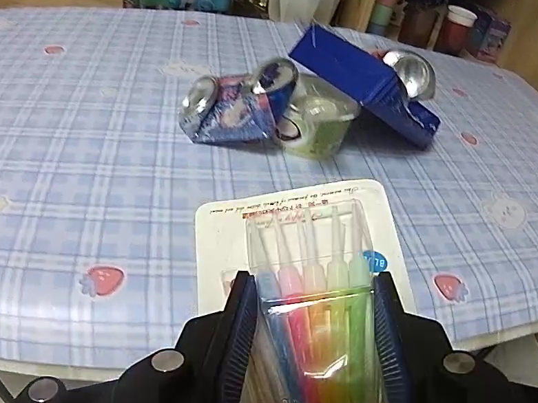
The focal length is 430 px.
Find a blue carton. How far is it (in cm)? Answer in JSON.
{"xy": [323, 52], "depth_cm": 39.5}
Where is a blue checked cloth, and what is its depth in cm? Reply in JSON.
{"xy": [5, 192], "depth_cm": 27.4}
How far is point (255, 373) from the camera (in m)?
0.110
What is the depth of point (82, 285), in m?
0.237
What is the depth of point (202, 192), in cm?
33.4
